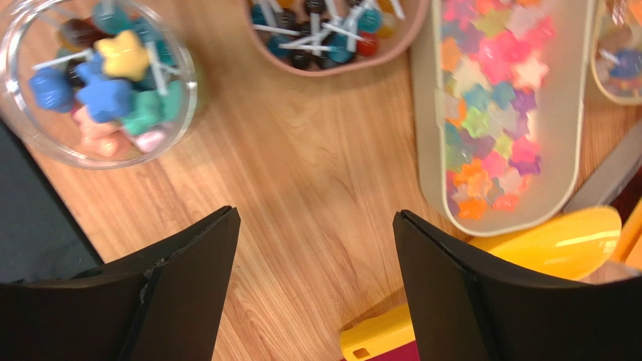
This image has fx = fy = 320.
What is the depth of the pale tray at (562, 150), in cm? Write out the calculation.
Actual size ≈ 10.9 cm
Edges: (415, 118), (582, 118)
Size in the image = 582 - 415 = 167 px
Distance = focal length × actual size / size in the image = 320 × 10.9 / 167 = 20.9 cm
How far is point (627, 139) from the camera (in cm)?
27.3
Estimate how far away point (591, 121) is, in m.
0.268
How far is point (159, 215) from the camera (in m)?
0.230
